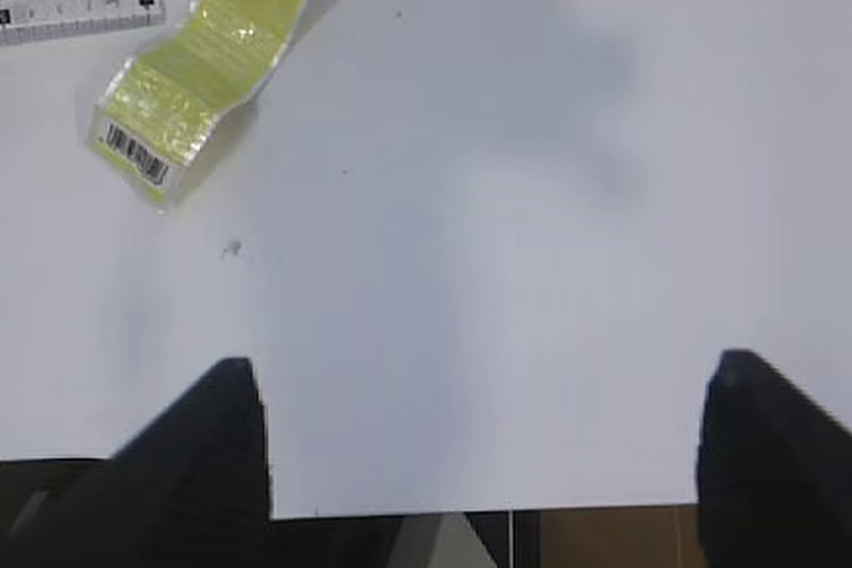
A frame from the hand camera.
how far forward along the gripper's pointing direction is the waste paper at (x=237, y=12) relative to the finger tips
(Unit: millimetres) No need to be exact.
About 239 millimetres.
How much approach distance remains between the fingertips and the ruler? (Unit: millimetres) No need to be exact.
About 249 millimetres.
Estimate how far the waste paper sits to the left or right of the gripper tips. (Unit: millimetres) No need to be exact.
Left by 81 millimetres.
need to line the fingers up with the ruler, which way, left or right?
Left.
